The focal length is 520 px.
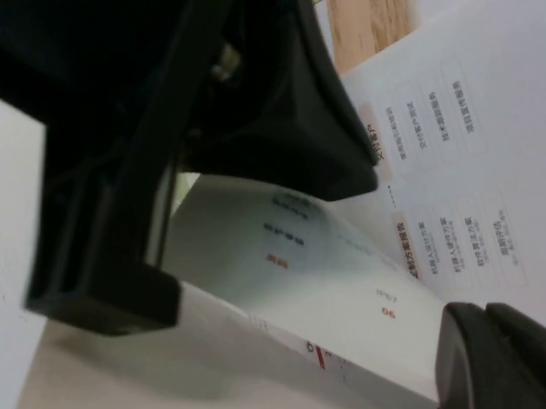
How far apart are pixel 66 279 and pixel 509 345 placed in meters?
0.077

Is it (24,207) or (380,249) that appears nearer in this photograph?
(380,249)

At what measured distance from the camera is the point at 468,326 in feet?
0.320

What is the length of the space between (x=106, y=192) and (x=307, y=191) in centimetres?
9.2

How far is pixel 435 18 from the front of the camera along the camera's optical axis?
194mm

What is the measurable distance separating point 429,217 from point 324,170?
7.7cm

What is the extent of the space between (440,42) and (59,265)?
0.520 ft

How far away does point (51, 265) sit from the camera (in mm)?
95

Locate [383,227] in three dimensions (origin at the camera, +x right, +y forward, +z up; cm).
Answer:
(5.0, 23.7, -1.0)

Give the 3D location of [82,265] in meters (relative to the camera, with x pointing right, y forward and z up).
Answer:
(-0.033, 0.090, -0.011)

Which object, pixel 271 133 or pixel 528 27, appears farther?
pixel 528 27

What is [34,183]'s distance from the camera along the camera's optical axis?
16.31 inches

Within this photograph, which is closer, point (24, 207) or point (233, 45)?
point (233, 45)

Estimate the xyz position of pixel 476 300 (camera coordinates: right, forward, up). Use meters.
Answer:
(0.079, 0.206, -0.037)

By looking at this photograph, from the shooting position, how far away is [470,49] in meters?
0.185

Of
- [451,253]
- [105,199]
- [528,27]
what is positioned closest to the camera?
[105,199]

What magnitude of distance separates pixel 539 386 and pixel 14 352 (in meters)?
0.427

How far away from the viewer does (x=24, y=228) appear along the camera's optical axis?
0.413 metres

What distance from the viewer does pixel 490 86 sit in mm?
182

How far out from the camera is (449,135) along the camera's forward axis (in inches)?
7.86

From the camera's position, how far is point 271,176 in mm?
163

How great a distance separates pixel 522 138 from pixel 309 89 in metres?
0.088

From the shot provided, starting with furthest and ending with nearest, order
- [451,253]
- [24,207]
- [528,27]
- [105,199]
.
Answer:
[24,207]
[451,253]
[528,27]
[105,199]
